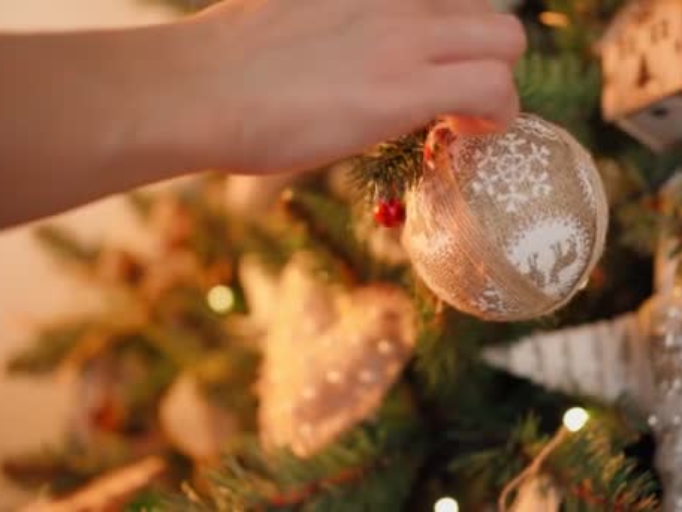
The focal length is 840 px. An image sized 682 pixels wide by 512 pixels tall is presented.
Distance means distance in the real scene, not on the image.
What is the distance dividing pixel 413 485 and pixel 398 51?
382 mm

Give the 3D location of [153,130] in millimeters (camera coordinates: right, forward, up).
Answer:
(-64, 285, 42)

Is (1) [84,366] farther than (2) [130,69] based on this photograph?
Yes

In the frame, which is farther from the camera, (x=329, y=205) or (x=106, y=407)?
(x=106, y=407)

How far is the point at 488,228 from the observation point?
1.20 ft

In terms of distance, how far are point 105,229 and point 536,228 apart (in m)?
0.83

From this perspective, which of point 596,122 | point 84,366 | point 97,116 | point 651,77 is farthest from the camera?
point 84,366

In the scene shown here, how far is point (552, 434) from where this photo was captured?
572 millimetres

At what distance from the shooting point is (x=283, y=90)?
304 mm

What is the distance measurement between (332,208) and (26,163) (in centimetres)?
34

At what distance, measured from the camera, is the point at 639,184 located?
556 millimetres

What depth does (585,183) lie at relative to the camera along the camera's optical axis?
38 centimetres

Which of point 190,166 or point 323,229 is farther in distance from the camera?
point 323,229

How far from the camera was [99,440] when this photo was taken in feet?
2.97

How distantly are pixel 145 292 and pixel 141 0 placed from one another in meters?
0.30

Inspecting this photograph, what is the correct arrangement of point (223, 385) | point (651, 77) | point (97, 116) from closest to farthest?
point (97, 116) < point (651, 77) < point (223, 385)

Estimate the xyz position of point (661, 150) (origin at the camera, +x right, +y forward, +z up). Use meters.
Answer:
(0.22, 0.55, 0.07)

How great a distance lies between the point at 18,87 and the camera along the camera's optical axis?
0.27 metres

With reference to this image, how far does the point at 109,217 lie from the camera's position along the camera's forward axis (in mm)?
1104

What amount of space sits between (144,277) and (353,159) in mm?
544

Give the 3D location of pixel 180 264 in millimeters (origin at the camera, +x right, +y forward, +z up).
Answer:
(-173, 906, -9)

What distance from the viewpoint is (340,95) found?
310 millimetres

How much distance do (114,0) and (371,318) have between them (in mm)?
709
